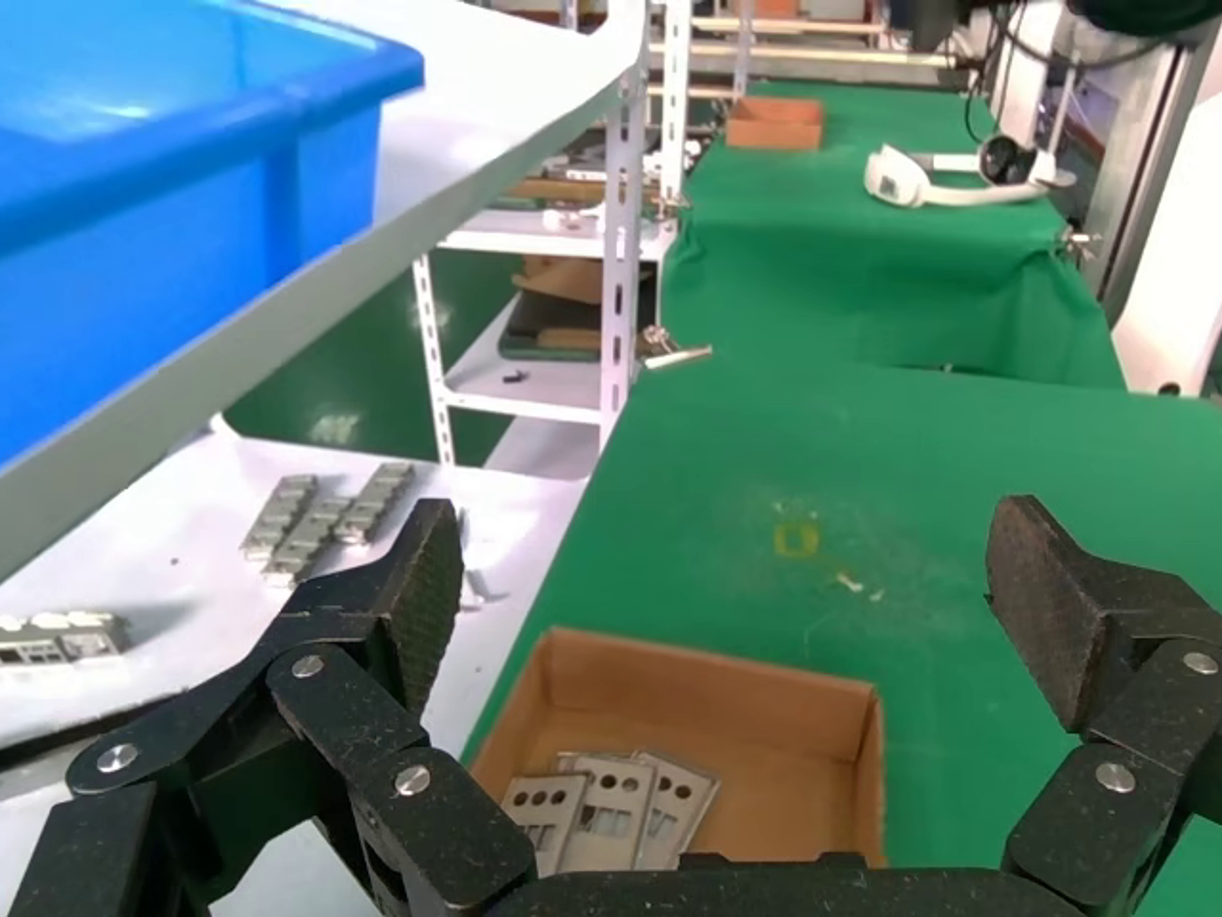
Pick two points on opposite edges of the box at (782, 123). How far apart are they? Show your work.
True size ≈ 17.5 cm
Opposite edges: (730, 123), (821, 123)
Size in pixels = 821 - 730 = 91 px
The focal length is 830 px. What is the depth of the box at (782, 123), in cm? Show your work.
Distance from the camera = focal length * true size / size in pixels = 830 * 17.5 / 91 = 159.6 cm
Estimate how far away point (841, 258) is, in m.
1.249
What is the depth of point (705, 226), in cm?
125.8
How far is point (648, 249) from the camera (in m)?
1.383
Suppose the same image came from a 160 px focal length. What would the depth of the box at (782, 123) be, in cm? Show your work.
Distance from the camera = focal length * true size / size in pixels = 160 * 17.5 / 91 = 30.8 cm
